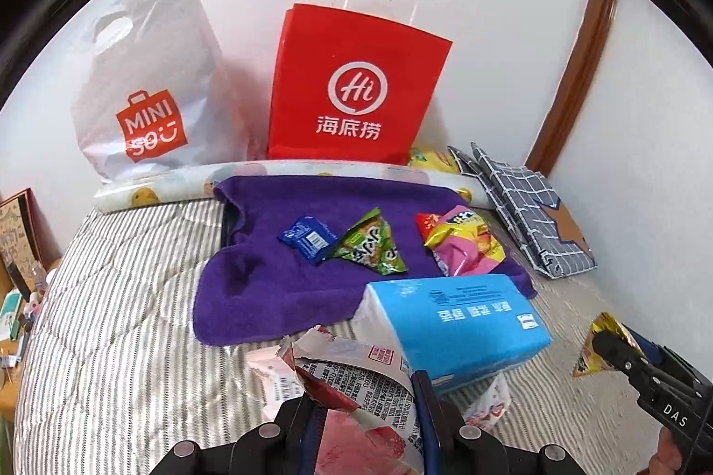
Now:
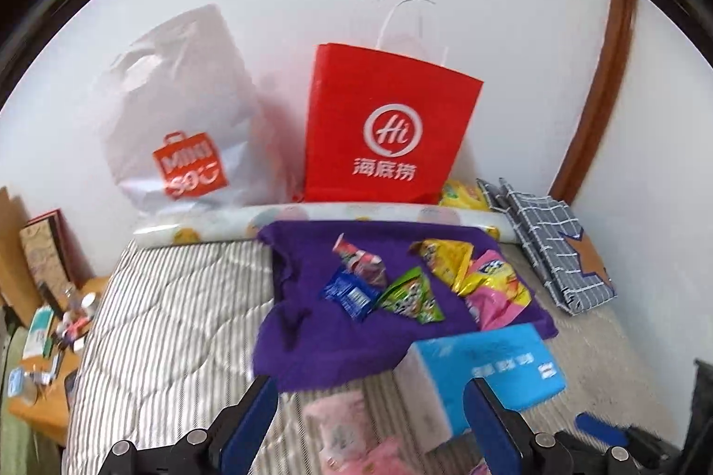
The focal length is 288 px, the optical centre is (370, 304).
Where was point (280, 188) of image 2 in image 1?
[241, 149]
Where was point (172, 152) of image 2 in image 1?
[134, 112]
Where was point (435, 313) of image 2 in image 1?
[398, 265]
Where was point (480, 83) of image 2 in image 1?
[448, 43]
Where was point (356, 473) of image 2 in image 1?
hidden
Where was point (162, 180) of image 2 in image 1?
[124, 142]
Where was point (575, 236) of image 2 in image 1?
[552, 206]
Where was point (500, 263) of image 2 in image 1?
[470, 213]
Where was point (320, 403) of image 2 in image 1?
[264, 355]
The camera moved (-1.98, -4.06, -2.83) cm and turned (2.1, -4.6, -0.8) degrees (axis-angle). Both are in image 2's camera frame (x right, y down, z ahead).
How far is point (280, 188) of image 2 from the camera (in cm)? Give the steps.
Match in image 1: (241, 149)
Lens distortion: too large to triangulate
Depth ≈ 38.7 cm
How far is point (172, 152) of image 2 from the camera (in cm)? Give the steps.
Match in image 1: (134, 112)
Lens distortion: too large to triangulate
Depth ≈ 25.6 cm
